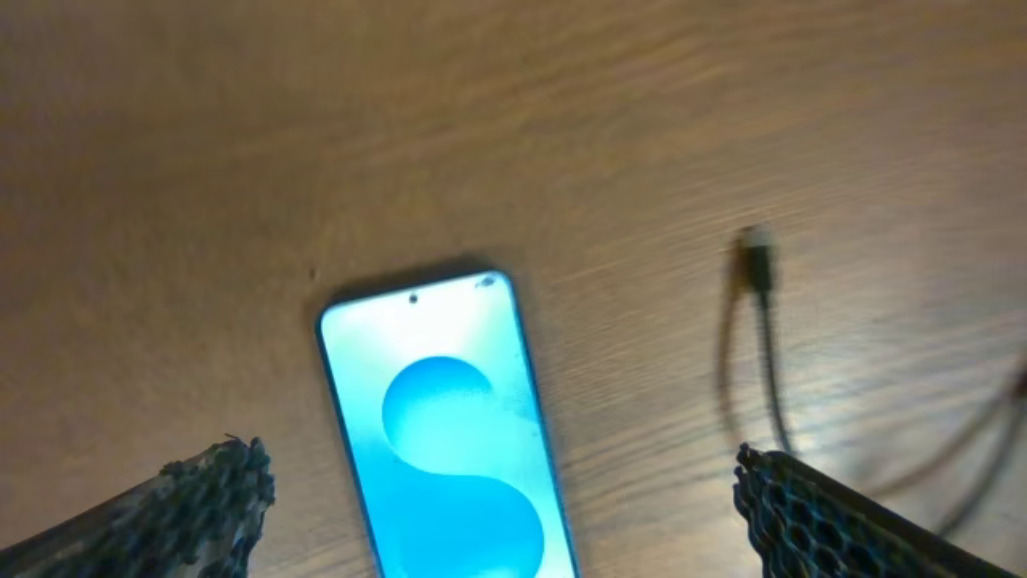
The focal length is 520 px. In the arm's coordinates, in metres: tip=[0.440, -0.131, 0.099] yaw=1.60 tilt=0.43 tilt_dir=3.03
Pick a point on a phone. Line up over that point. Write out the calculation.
Phone: pixel (422, 344)
Going straight down, the gripper lands at: (494, 369)
Error right in the image ≈ -0.027 m
Error up in the image ≈ 0.009 m
Image right, in the arm's axes = (cos(yaw), sin(yaw)) = (cos(1.60), sin(1.60)) = (-0.029, 1.000)
Image up, in the arm's axes = (-sin(yaw), cos(yaw)) = (-1.000, -0.029)
Move = error right * image right + error up * image up = -0.027 * (-0.029, 1.000) + 0.009 * (-1.000, -0.029) = (-0.008, -0.027) m
Goal = tip + move = (0.440, -0.131) + (-0.008, -0.027) = (0.432, -0.158) m
Distance to move = sqrt((-0.008)^2 + (-0.027)^2) = 0.028 m
Already lined up (within 0.02 m)? 0.028 >= 0.02, so no
